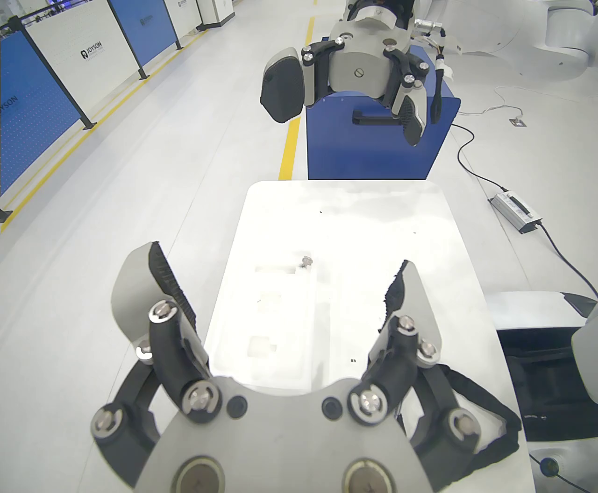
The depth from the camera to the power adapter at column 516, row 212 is 1206 mm.
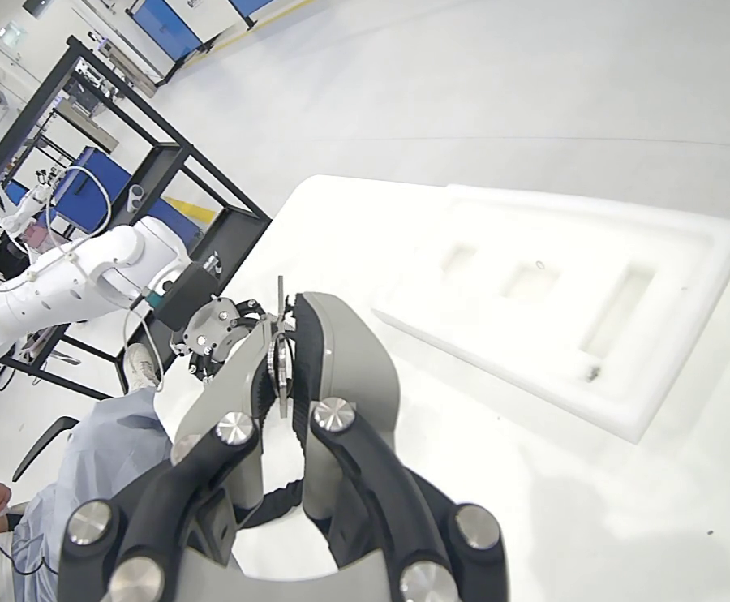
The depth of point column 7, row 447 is 2528 mm.
